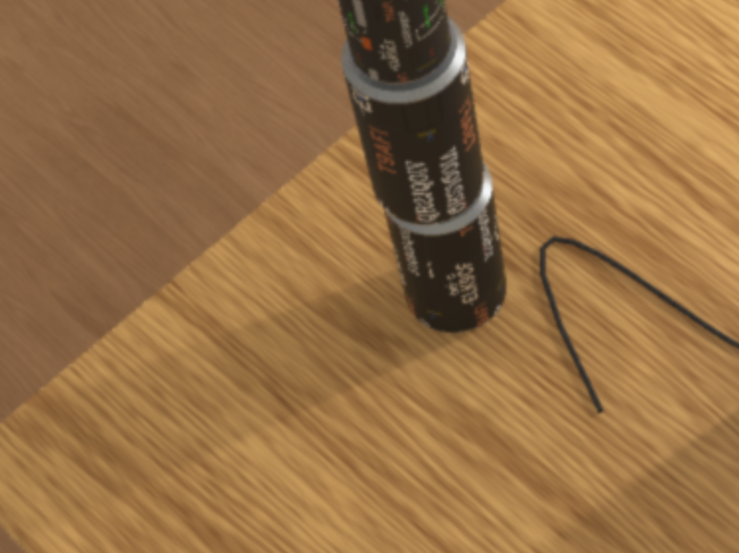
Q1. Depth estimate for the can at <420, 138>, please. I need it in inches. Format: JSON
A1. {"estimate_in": 36.4}

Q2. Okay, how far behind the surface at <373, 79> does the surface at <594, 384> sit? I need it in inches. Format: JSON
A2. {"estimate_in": 6.3}

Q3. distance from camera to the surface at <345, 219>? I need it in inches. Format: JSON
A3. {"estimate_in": 45.6}

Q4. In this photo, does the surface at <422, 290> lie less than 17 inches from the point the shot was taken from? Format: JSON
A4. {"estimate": false}

